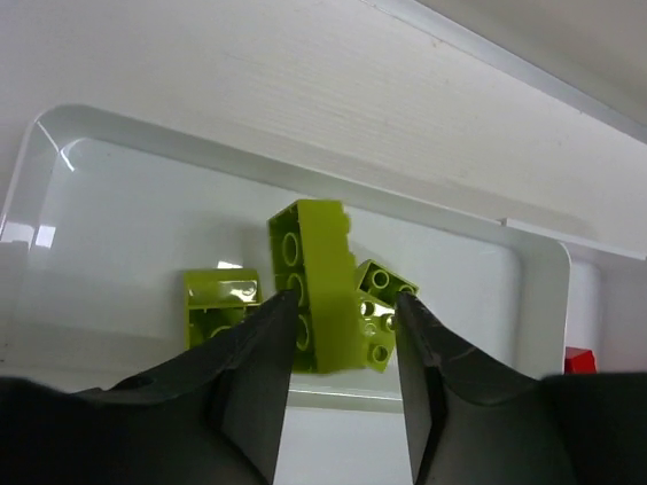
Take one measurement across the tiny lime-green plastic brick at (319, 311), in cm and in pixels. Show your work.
Actual size ≈ 6.4 cm
Edges: (305, 200), (328, 373)
Size in the image = √((328 − 305)² + (373 − 200)²) = 175 px
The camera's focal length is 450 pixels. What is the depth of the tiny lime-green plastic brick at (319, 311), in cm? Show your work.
Depth = focal length × actual size ÷ size in the image = 450 × 6.4 ÷ 175 = 16.5 cm
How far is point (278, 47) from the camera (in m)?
0.23
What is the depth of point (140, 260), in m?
0.20
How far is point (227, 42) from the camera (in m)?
0.22
